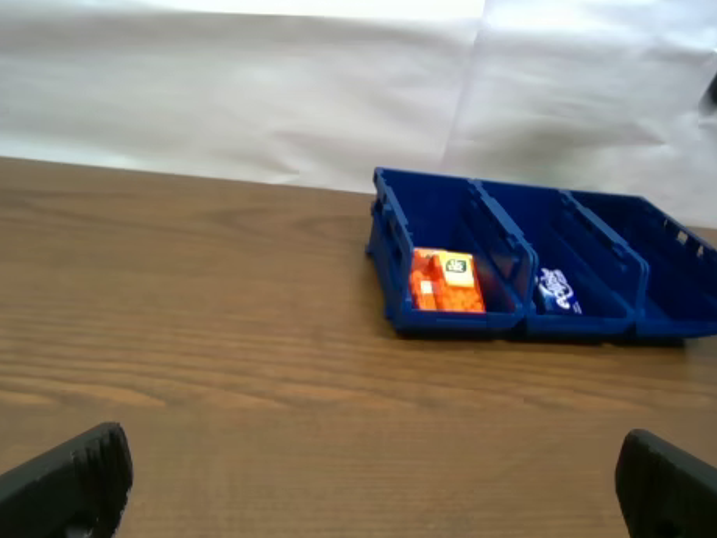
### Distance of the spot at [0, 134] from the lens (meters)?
Maybe 0.536 meters.

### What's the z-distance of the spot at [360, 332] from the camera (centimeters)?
Roughly 39.3 centimeters.

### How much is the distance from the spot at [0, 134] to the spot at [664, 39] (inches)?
It's about 29.0 inches.

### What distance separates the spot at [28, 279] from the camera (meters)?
It's about 0.382 meters away.

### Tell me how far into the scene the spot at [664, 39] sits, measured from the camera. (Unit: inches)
About 22.2 inches.

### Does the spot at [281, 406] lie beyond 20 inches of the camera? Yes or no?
no

